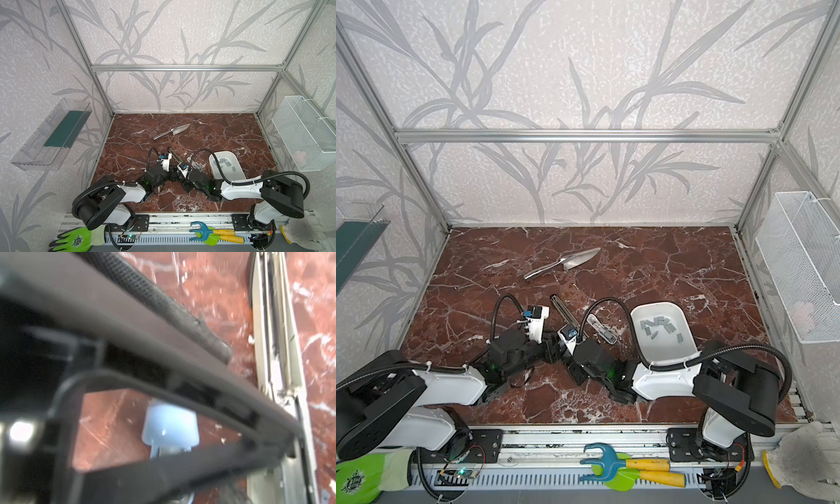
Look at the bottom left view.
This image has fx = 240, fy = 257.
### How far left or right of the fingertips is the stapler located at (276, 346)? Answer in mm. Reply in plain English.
The side offset from the fingertips to the stapler located at (276, 346) works out to 86 millimeters right.

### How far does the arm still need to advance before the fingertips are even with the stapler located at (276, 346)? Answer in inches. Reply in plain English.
The along-axis distance from the fingertips to the stapler located at (276, 346) works out to 3.5 inches.

